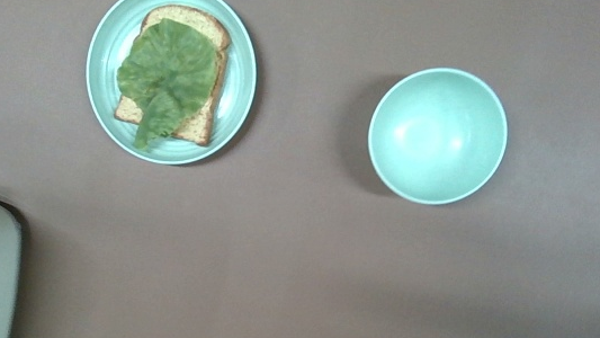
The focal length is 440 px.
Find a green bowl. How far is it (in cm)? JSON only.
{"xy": [437, 129], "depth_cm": 47.7}
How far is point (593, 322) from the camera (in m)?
0.500
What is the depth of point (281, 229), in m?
0.527
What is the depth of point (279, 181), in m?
0.519
